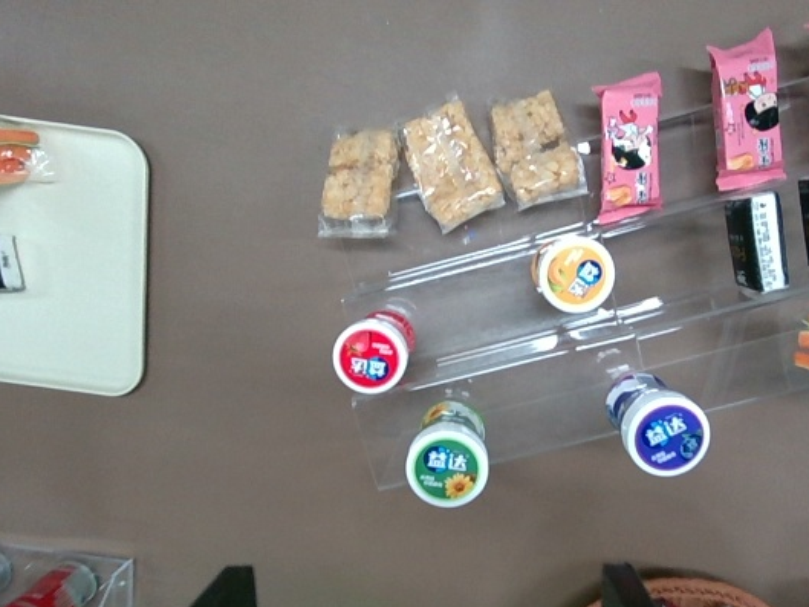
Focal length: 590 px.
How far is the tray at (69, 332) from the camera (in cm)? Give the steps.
Physical size ≈ 26.7 cm
Edge pixels: (61, 124), (61, 389)
Apparent size = 389 − 124 = 265 px
Depth = focal length × physical size / apparent size = 590 × 26.7 / 265 = 59.4 cm
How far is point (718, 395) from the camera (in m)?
0.608
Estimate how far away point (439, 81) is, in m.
0.557
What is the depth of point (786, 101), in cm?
55.0
